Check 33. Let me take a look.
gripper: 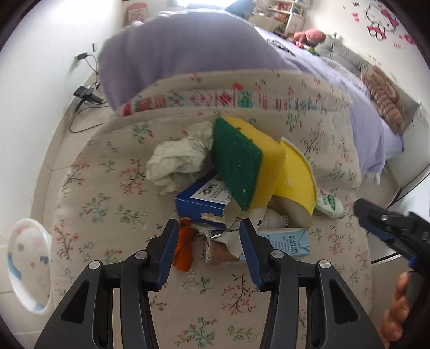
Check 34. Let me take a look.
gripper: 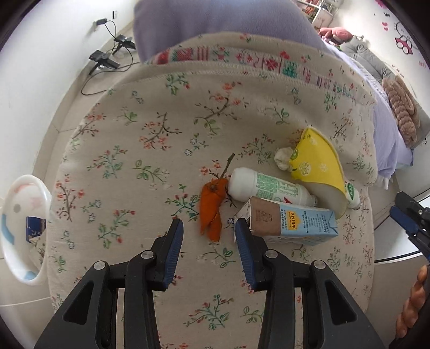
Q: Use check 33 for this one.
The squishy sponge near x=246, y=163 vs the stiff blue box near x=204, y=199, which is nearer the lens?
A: the squishy sponge
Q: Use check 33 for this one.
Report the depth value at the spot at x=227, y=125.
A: 14.4 cm
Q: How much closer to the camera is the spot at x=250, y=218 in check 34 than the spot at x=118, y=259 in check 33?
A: 3.2 cm
